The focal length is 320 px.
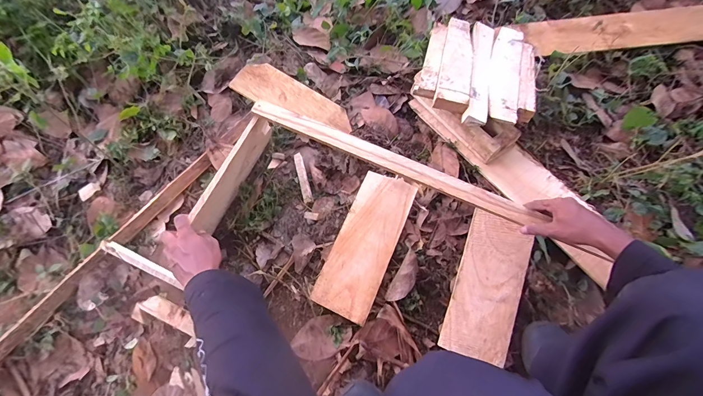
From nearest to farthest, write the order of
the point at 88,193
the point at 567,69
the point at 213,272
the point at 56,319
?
the point at 213,272 → the point at 56,319 → the point at 88,193 → the point at 567,69

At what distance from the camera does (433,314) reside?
2.066ft

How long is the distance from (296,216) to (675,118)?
3.196 ft

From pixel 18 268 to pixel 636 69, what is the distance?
1.489 meters

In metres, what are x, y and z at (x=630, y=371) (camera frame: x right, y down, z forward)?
(0.220, 0.136, 0.249)

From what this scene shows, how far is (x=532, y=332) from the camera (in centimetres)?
59.6

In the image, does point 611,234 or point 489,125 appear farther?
point 489,125

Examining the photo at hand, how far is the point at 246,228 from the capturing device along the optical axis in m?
0.661

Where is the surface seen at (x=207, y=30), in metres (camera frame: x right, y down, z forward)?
(-0.374, -0.435, 0.818)

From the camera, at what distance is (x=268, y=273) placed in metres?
0.638

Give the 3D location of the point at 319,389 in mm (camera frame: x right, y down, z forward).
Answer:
(-58, 349, 575)

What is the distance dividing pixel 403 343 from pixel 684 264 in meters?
0.600

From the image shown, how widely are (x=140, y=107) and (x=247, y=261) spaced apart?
1.475ft

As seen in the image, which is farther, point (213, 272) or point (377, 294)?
point (377, 294)

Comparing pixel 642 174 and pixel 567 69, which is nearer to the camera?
pixel 642 174

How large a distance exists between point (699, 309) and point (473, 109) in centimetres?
48.0

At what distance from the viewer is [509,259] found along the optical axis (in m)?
0.624

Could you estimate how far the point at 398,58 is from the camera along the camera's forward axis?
807mm

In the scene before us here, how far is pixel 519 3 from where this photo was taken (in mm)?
898

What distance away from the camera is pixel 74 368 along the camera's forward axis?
1.969ft

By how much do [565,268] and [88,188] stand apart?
1.028 metres

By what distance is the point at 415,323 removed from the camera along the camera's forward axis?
0.614 meters

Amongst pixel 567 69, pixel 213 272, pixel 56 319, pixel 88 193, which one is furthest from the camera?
pixel 567 69
